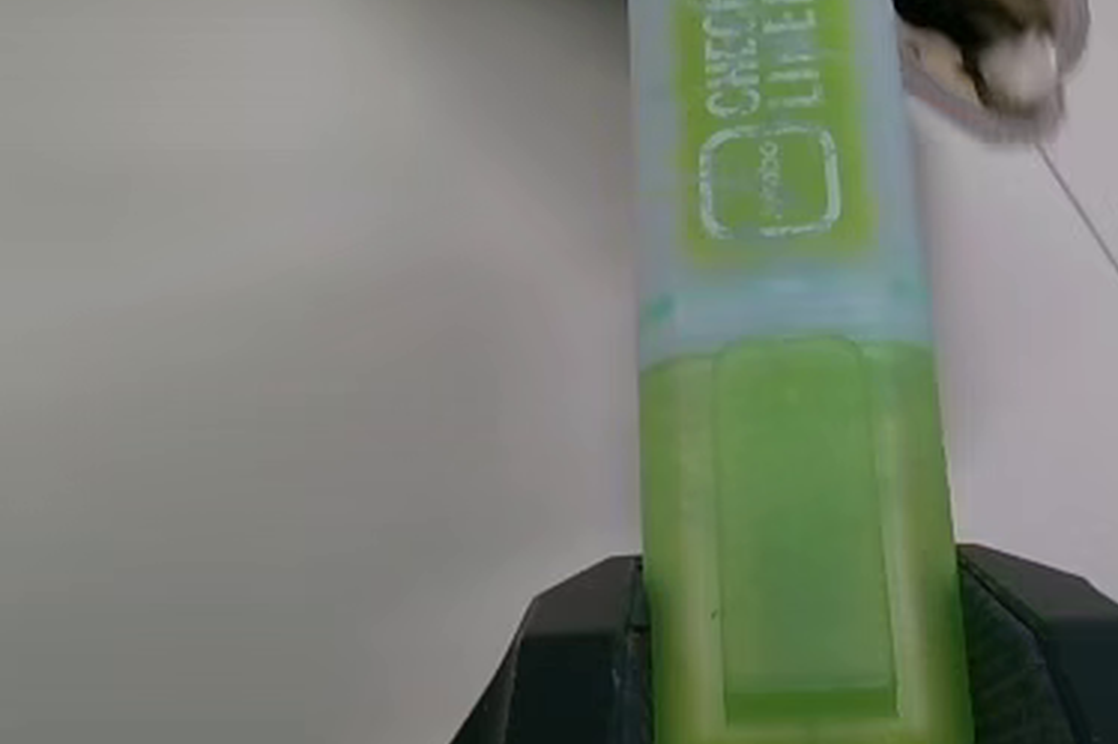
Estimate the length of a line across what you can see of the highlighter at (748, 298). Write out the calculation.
True size ≈ 2.4 cm
Edge pixels: (639, 306), (928, 287)
Apparent size = √((928 - 639)² + (306 - 287)²) = 290 px
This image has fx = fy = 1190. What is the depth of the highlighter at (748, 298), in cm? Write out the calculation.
Distance = focal length × true size / apparent size = 1190 × 2.4 / 290 = 9.8 cm
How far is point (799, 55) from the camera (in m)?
0.10
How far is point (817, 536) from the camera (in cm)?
8.9
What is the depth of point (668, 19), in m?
0.10
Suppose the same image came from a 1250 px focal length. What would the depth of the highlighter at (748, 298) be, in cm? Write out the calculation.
Distance = focal length × true size / apparent size = 1250 × 2.4 / 290 = 10.3 cm
